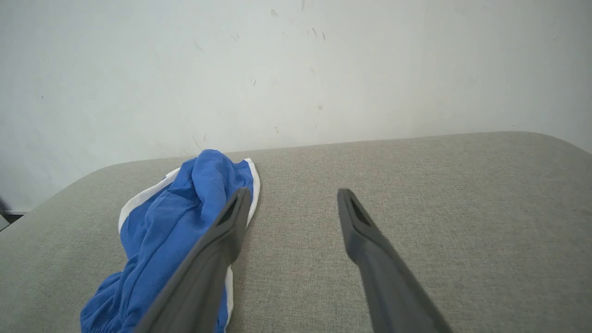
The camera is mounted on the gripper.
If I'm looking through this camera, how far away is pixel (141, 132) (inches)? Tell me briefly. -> Depth: 28 inches.
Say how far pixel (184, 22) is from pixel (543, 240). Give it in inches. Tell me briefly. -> About 28 inches.
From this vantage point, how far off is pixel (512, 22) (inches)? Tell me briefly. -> Estimated at 16 inches.
